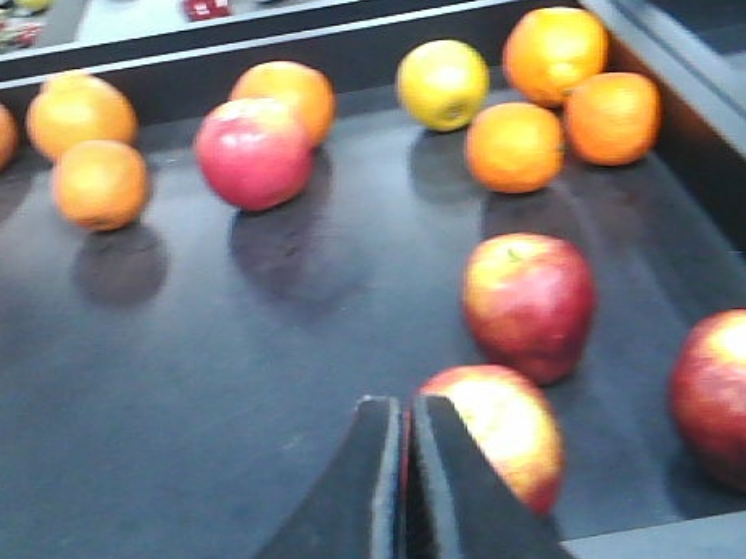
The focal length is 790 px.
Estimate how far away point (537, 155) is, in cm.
62.2
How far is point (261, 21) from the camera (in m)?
0.979
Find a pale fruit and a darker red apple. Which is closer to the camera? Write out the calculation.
Pale fruit: at (443, 76), depth: about 72.0 cm
Darker red apple: at (529, 290), depth: about 43.6 cm
Depths: 43.6 < 72.0
Closer to the camera: darker red apple
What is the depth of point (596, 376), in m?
0.474
